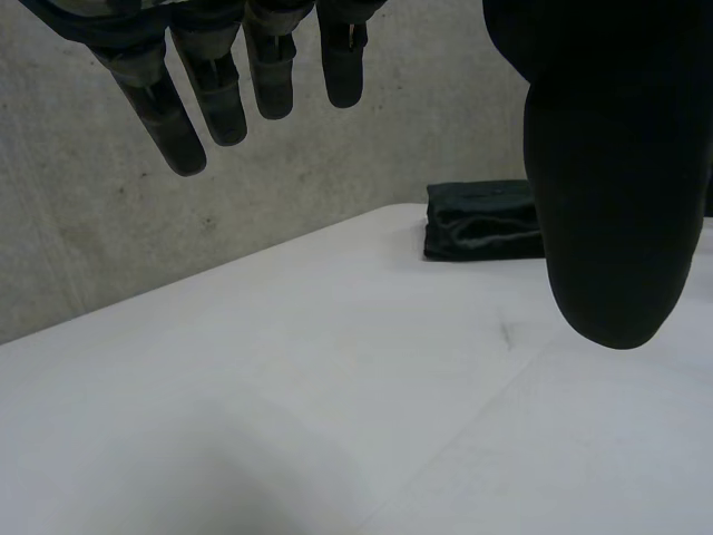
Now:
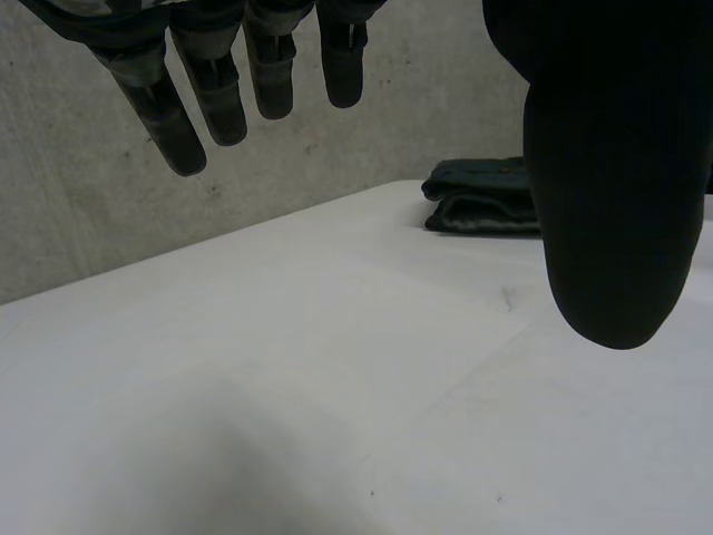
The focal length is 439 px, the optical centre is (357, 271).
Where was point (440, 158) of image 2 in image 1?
[434, 181]
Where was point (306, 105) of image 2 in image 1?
[300, 133]
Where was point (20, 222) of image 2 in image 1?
[14, 262]
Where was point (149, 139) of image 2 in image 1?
[143, 173]
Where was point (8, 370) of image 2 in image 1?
[0, 422]
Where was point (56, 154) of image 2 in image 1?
[50, 193]
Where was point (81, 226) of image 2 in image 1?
[76, 264]
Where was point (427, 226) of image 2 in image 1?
[423, 252]
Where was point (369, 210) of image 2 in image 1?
[364, 237]
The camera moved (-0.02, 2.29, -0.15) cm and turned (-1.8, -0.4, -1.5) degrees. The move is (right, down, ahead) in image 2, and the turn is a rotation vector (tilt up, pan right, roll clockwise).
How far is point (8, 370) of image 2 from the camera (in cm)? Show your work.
Match in image 1: (0, 422)
Lens distortion: small
Without the rotation = (0, 422) rotated by (1.8, 0.4, 1.5) degrees = (5, 397)
Disparity in y = 397 - 370 = 27 px
Pixels from centre = 397 - 271 = 126 px
Depth = (focal length * move down - pixels from centre * move ahead) / disparity = (439 * 2.29 - 126 * (-0.15)) / 27 = (1005.31 - (-18.9)) / 27 = 1024.21 / 27 = 37.9 cm
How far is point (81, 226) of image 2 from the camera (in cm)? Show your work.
Match in image 1: (76, 264)
Lens distortion: small
Without the rotation = (76, 264) rotated by (1.8, 0.4, 1.5) degrees = (80, 243)
Disparity in y = 243 - 226 = 17 px
Pixels from centre = 243 - 271 = -28 px
Depth = (focal length * move down - pixels from centre * move ahead) / disparity = (439 * 2.29 - (-28) * (-0.15)) / 17 = (1005.31 - 4.2) / 17 = 1001.11 / 17 = 58.9 cm
